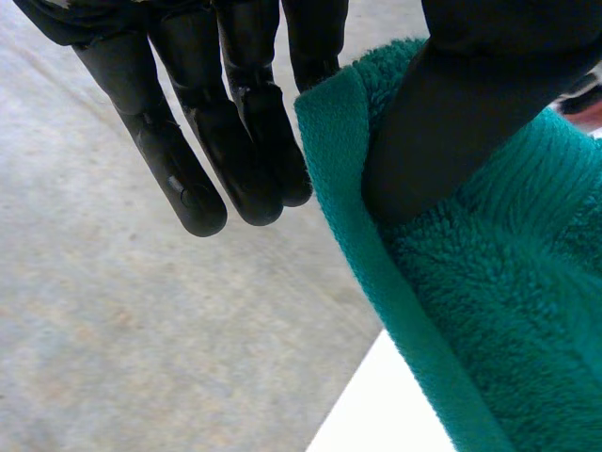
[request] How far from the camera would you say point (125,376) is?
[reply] Maybe 0.618 meters.
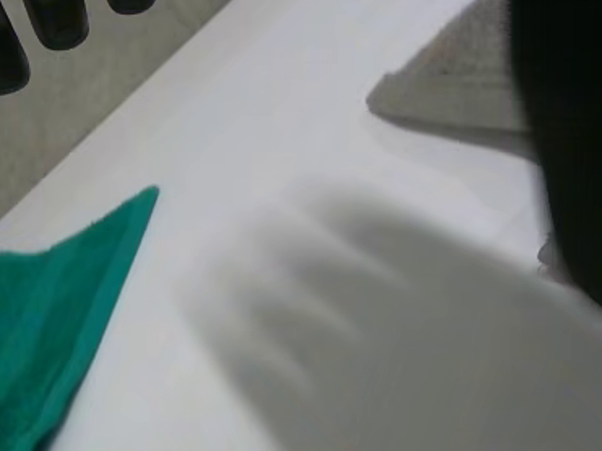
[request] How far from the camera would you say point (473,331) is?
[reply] Maybe 0.191 meters.
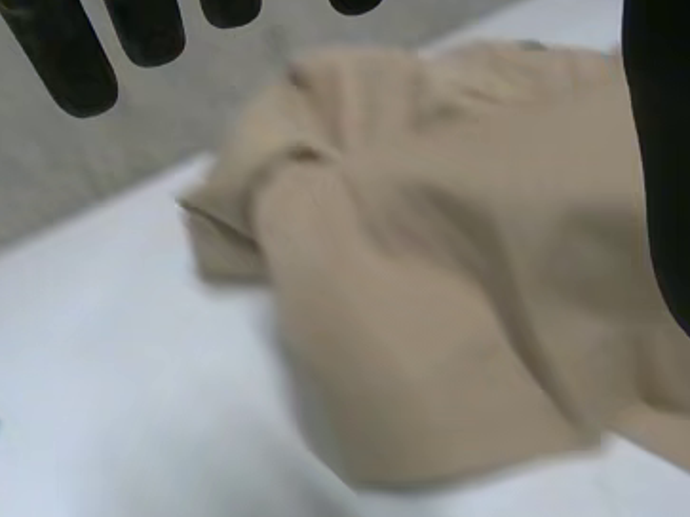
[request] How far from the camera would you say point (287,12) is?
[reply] Maybe 0.743 meters.
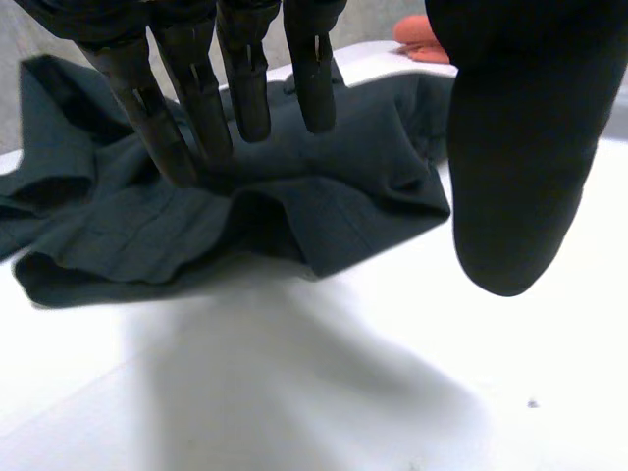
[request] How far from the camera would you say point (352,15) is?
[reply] Maybe 0.851 meters.
